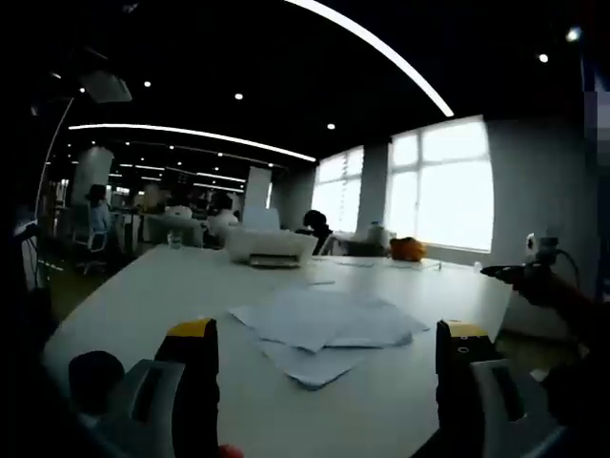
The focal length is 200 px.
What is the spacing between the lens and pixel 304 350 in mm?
275

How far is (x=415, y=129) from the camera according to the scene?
268.8cm

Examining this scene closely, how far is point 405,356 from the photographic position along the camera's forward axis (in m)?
0.27

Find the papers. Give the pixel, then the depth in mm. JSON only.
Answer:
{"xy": [324, 329], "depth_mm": 354}

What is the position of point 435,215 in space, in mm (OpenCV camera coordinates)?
(1534, -204, 2399)

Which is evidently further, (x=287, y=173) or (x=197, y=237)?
(x=287, y=173)

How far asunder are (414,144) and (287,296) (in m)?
3.13

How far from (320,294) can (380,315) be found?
19.1 cm

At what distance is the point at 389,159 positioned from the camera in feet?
10.31

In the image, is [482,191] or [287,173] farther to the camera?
[287,173]

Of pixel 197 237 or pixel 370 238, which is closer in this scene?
pixel 197 237

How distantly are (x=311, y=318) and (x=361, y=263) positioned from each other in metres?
0.92

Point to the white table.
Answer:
(142, 296)

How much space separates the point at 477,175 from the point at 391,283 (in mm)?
2141

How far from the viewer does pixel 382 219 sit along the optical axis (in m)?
3.15

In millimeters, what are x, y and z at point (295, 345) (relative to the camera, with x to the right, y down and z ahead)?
(-41, 186, 284)

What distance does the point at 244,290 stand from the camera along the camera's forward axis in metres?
0.50

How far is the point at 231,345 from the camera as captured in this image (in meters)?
0.25

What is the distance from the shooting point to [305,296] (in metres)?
0.53
